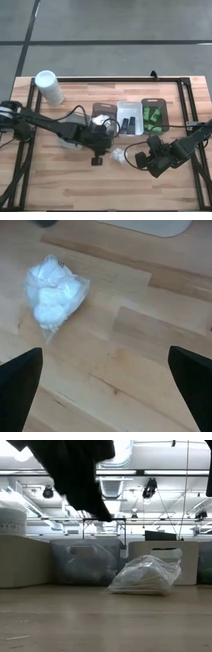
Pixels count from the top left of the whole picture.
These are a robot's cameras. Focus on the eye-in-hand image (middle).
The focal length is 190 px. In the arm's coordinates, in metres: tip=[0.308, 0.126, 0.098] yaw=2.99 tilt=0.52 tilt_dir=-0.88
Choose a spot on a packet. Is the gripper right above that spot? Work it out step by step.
Packet: at (53, 294)
Going straight down, the gripper lands at: (141, 341)
Offset right in the picture ≈ -0.092 m
Offset up in the picture ≈ 0.052 m
Picture right, in the arm's axes = (cos(yaw), sin(yaw)) = (cos(2.99), sin(2.99)) = (-0.989, 0.151)
Picture up, in the arm's axes = (-sin(yaw), cos(yaw)) = (-0.151, -0.989)
Move = offset right × picture right + offset up × picture up = -0.092 × (-0.989, 0.151) + 0.052 × (-0.151, -0.989) = (0.083, -0.065) m
Target = tip + move = (0.308, 0.126) + (0.083, -0.065) = (0.391, 0.061) m
Distance to move = √(0.083² + (-0.065)²) = 0.105 m
Lined up (within 0.02 m)? 0.105 ≥ 0.02, so no
